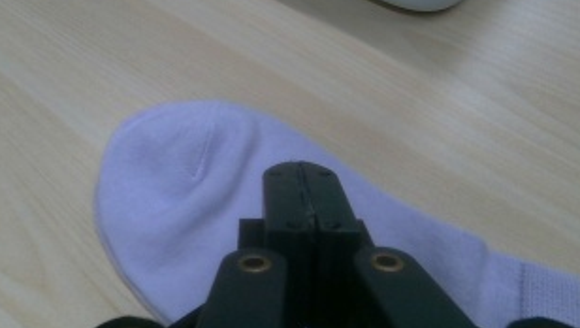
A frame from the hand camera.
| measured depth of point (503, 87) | 7.8 in |
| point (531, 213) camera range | 6.4 in |
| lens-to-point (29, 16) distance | 8.2 in |
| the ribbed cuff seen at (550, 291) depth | 5.7 in |
